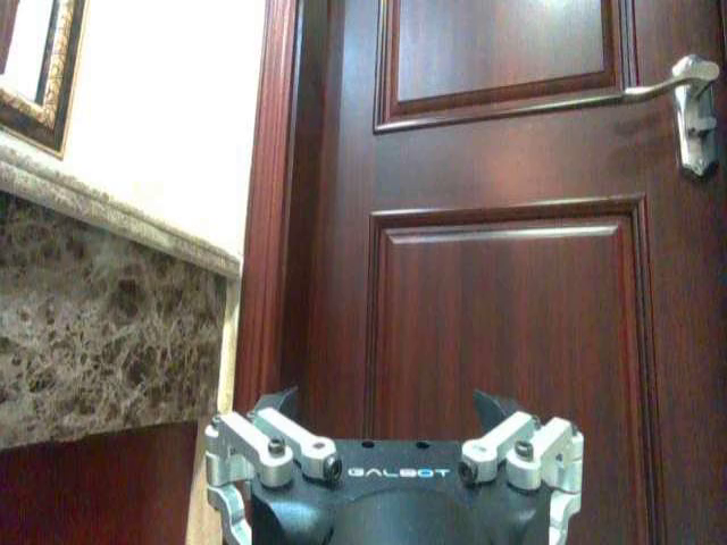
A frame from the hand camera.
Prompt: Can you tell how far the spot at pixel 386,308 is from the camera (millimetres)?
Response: Approximately 667 mm.

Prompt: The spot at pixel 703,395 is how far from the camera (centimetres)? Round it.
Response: It's roughly 52 cm from the lens.

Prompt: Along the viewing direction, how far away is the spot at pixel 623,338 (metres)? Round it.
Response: Roughly 0.55 m.

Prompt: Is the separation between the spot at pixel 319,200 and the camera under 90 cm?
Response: yes

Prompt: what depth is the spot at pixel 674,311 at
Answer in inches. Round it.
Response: 21 in.

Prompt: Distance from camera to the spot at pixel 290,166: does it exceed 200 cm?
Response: no

